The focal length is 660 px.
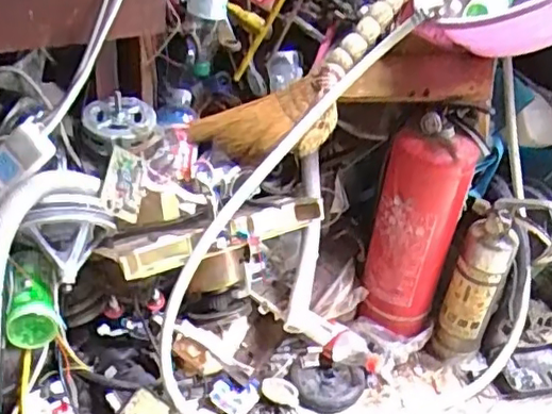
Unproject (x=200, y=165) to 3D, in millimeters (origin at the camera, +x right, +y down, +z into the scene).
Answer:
(-130, -72, 1142)

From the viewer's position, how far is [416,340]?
48.74 inches

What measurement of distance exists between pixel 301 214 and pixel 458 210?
0.276 m

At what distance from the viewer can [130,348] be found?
1059mm

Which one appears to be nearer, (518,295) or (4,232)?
(4,232)

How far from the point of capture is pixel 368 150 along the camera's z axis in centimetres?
124.9

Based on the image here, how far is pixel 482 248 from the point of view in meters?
1.136

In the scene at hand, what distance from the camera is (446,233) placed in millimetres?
1148

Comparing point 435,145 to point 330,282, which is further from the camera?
point 330,282

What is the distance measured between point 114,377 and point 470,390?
2.075 ft

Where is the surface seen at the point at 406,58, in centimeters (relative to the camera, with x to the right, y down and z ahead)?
(22.0, -25.1, 111.1)

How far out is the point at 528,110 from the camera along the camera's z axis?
3.940ft

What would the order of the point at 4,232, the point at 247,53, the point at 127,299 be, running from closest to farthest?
the point at 4,232 < the point at 127,299 < the point at 247,53

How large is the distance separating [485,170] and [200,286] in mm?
584

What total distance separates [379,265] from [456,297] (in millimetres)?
156

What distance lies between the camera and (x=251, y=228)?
1046mm

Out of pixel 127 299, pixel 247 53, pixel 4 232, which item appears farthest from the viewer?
pixel 247 53

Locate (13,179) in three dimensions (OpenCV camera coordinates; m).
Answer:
(-0.356, -0.037, 0.900)

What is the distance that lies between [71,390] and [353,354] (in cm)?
47.5

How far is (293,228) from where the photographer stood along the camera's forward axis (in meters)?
1.073

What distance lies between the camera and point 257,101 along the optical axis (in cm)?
114.9

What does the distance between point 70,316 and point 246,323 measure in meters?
0.285

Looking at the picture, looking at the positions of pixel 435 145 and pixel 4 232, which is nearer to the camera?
pixel 4 232
